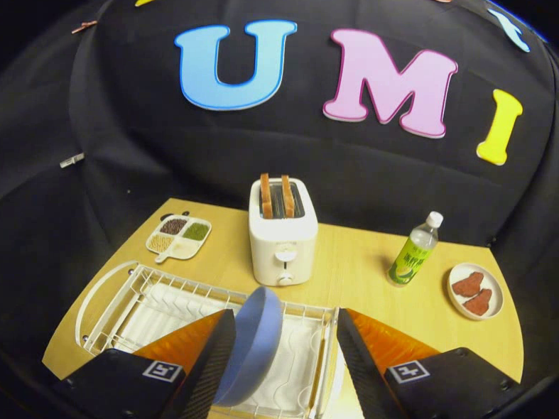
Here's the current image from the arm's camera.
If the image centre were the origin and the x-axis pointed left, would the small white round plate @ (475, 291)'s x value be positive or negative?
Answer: negative
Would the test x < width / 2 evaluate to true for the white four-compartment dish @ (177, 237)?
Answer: yes
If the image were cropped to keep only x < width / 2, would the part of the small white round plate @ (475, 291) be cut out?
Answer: yes
